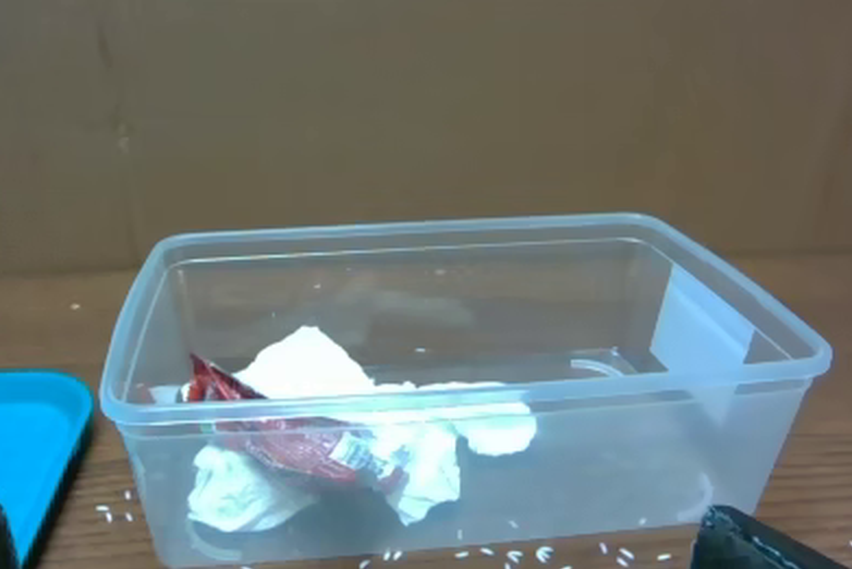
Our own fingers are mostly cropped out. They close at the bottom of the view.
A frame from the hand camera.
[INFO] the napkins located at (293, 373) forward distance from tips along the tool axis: 29.9 cm
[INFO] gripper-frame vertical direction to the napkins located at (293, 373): Down
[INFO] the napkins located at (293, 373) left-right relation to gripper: Left
